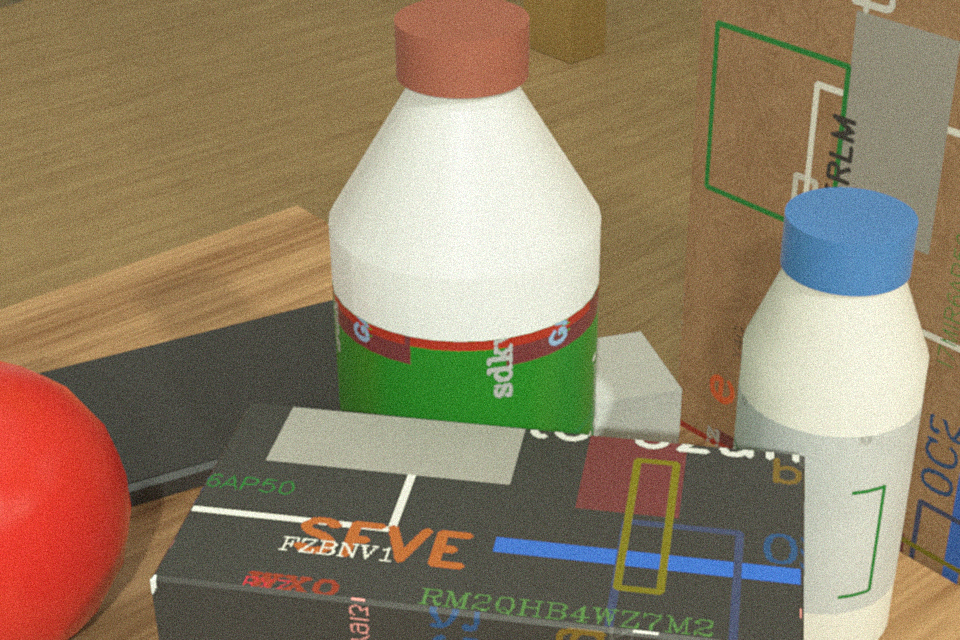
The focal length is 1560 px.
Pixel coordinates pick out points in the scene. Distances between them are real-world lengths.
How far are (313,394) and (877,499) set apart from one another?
19.0 centimetres

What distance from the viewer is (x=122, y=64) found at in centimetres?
307.6

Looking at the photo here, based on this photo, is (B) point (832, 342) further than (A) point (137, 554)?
No

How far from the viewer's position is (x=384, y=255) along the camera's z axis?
0.348m

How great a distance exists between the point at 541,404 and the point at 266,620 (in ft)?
0.293

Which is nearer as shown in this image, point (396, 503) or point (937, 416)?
point (396, 503)

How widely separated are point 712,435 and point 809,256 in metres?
0.521

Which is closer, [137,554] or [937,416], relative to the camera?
[137,554]

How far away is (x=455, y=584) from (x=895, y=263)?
0.412 ft

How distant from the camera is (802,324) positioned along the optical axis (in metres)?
0.359

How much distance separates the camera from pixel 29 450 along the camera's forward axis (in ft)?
1.197

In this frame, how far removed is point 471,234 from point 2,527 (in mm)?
126

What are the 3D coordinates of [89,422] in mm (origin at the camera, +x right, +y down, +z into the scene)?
(-96, 25, 387)

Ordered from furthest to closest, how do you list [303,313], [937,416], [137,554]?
[937,416] > [303,313] > [137,554]

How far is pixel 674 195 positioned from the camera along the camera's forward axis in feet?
8.328

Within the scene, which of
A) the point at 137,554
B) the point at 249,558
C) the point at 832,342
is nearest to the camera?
the point at 249,558

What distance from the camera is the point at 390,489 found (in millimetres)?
333

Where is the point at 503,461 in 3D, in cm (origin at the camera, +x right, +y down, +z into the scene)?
(0.5, 3.1, 34.1)

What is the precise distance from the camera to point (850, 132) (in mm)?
719

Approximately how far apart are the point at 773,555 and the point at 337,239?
4.79 inches

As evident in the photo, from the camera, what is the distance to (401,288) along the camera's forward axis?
34.8cm

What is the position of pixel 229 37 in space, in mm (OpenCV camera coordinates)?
(-513, -579, 3204)

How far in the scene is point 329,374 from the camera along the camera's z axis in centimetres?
50.2
